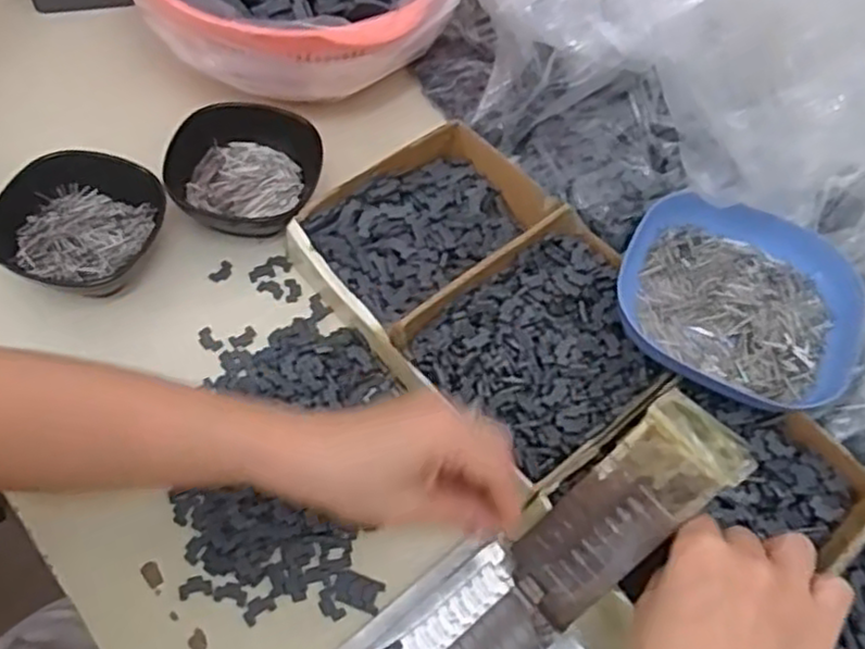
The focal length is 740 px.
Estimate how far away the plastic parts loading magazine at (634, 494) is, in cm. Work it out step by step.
Edge pixels: (540, 607), (741, 439)
Real size ≈ 14.0 cm
Apparent size = sqrt((741 - 540)^2 + (607 - 439)^2) = 262 px
Depth = focal length * real size / apparent size = 740 * 14.0 / 262 = 39.5 cm
